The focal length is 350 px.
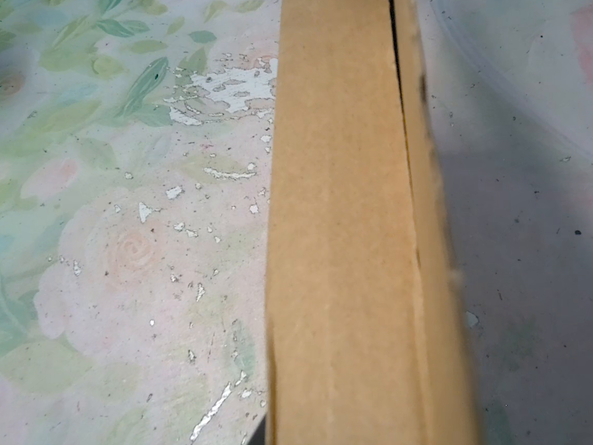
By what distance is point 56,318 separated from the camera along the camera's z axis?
26.1cm

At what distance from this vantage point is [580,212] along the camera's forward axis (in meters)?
0.212

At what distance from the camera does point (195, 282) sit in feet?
0.819

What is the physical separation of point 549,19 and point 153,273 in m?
0.382

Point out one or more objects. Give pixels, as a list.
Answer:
- dark slit (395,54)

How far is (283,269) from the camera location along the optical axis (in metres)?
0.086

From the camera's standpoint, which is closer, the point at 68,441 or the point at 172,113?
the point at 68,441

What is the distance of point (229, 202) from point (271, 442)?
0.208m

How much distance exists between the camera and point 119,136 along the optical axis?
31.4 cm

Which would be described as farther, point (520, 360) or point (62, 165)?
point (62, 165)

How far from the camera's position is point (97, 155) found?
12.19 inches

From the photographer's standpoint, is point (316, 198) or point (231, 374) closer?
point (316, 198)

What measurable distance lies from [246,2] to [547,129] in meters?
0.295

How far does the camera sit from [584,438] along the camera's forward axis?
0.168 m

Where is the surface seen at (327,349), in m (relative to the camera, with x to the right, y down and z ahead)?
(0.007, 0.025, 0.074)

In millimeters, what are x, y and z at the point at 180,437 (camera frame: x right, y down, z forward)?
(-64, 115, 215)

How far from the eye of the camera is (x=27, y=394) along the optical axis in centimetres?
24.5

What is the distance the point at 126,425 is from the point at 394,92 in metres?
0.231
